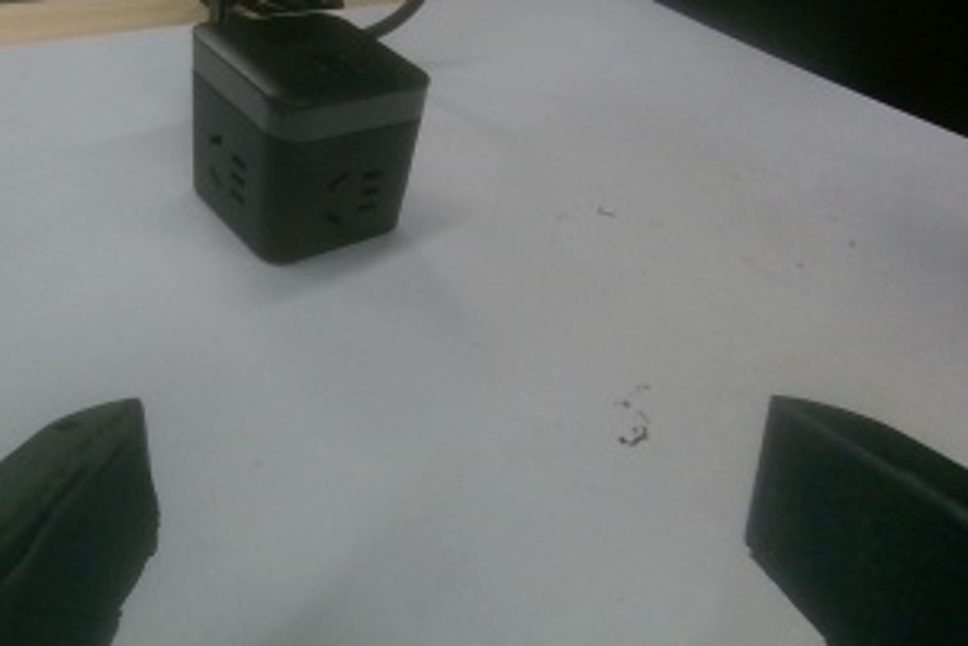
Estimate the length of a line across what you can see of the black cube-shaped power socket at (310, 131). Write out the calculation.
Actual size: about 7.4 cm
Endpoints: (193, 134), (415, 130)
Apparent size = sqrt((415 - 193)^2 + (134 - 130)^2) = 222 px
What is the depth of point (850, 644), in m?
0.075
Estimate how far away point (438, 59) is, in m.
0.388
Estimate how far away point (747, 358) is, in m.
0.247
